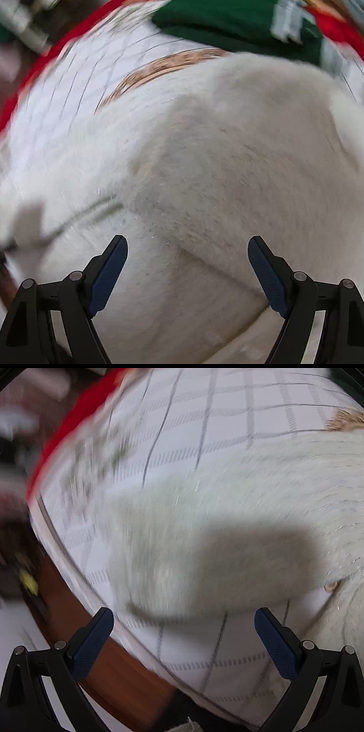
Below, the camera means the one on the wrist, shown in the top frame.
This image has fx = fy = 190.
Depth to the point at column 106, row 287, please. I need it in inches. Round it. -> The depth is 3 in.
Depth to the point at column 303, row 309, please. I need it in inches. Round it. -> The depth is 2 in.
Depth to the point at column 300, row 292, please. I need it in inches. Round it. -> The depth is 2 in.
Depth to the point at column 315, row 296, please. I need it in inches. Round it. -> The depth is 2 in.
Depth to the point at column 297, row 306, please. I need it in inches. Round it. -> The depth is 2 in.
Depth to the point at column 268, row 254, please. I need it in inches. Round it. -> The depth is 3 in.
